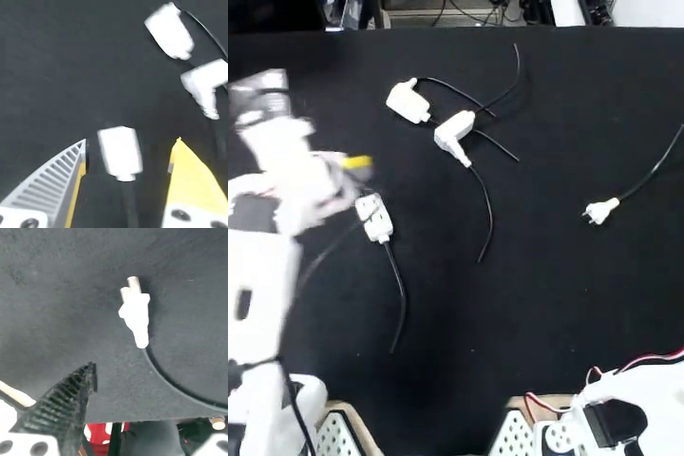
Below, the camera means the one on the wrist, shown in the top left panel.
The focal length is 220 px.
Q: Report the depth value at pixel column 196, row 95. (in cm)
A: Looks like 27.4 cm.
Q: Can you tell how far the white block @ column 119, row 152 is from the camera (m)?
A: The white block @ column 119, row 152 sits about 0.227 m away.
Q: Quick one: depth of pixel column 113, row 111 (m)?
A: About 0.252 m from the camera.
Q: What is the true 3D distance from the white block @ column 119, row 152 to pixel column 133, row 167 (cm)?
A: Somewhere around 2.2 cm.
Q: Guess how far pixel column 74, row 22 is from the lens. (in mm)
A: Roughly 253 mm.
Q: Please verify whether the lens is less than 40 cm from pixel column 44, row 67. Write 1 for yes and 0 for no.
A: 1
